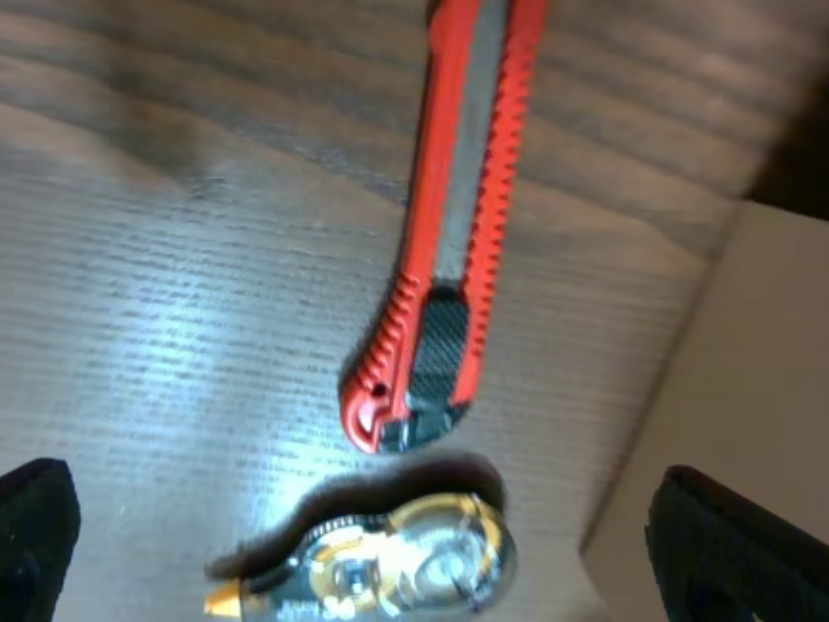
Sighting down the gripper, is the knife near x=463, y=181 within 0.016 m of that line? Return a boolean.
False
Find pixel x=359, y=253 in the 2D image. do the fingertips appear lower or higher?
In the 2D image, the fingertips appear lower than pixel x=359, y=253.
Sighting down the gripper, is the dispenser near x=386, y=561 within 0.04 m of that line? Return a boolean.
False
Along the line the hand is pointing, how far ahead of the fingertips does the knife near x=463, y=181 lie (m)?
It's 0.082 m.
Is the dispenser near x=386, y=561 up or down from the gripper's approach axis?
Move the gripper down.
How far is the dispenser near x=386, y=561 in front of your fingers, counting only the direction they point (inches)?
It's 2.4 in.
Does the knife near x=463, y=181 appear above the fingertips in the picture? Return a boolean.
True.
